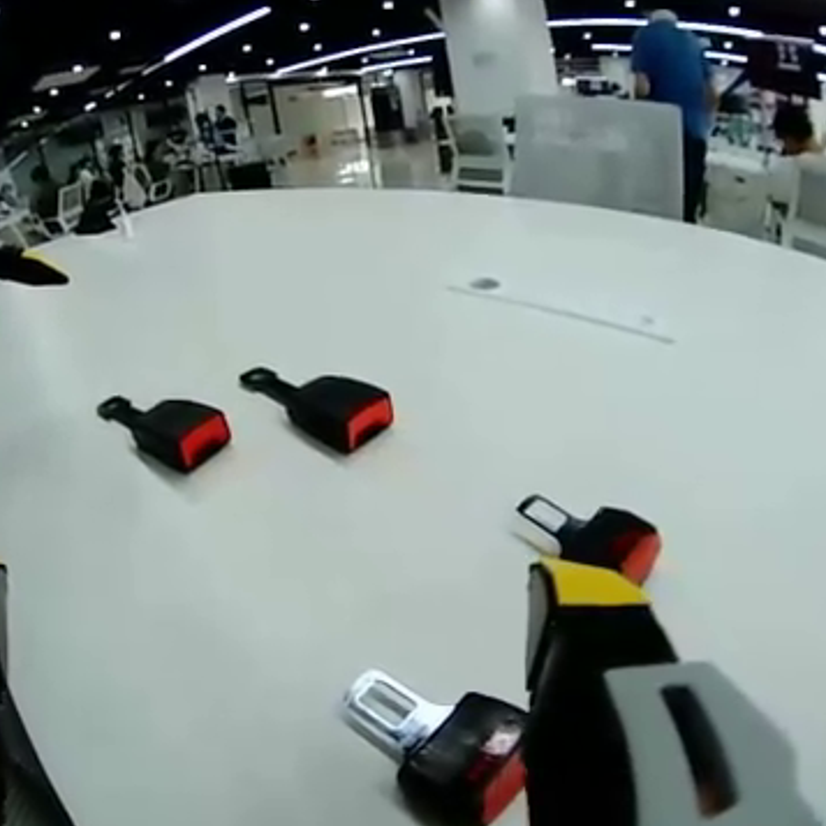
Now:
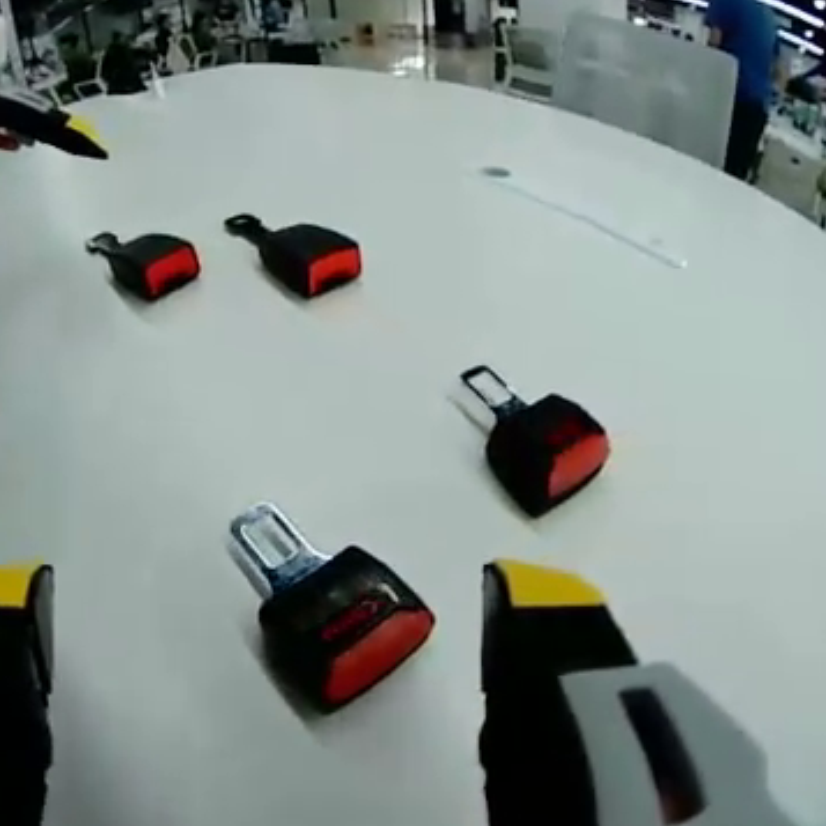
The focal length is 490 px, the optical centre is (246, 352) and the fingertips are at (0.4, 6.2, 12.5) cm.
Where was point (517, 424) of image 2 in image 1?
[579, 544]
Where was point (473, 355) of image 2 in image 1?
[522, 486]
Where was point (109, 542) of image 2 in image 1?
[217, 736]
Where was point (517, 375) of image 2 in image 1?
[566, 497]
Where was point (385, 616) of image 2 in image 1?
[517, 747]
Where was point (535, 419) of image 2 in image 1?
[595, 536]
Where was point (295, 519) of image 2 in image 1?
[403, 680]
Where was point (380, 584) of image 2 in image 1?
[508, 720]
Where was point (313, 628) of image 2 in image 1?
[457, 774]
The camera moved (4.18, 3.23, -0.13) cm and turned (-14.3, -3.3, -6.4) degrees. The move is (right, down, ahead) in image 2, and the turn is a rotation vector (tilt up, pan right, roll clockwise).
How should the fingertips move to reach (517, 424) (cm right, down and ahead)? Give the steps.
In image 1: (579, 544)
Lens distortion: too large to triangulate
Depth by eye: about 18.9 cm
Right of the camera: about 11.8 cm
Down from the camera: about 3.1 cm
Offset = (right, down, depth) - fingertips = (11.8, 3.1, 18.9) - (0.4, 6.2, 12.5) = (11.4, -3.1, 6.4) cm
If I closed now, would that point be between the fingertips? no
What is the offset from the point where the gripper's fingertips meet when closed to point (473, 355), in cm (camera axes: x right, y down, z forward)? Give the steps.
In image 1: (522, 486)
Lens distortion: too large to triangulate
Depth by eye: about 26.6 cm
Right of the camera: about 13.3 cm
Down from the camera: about 0.1 cm
Offset = (right, down, depth) - fingertips = (13.3, 0.1, 26.6) - (0.4, 6.2, 12.5) = (12.9, -6.1, 14.1) cm
If I closed now, would that point be between the fingertips? no
